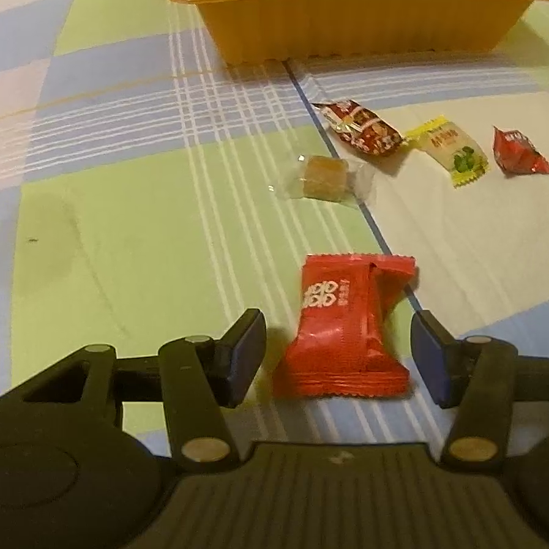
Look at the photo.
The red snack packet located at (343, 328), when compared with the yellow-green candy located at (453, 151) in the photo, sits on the left.
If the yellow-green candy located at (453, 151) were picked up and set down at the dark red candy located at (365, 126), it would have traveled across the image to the left.
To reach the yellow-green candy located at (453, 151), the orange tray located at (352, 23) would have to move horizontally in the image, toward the right.
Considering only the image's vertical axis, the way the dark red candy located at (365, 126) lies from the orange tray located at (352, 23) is down.
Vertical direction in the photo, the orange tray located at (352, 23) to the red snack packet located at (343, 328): down.
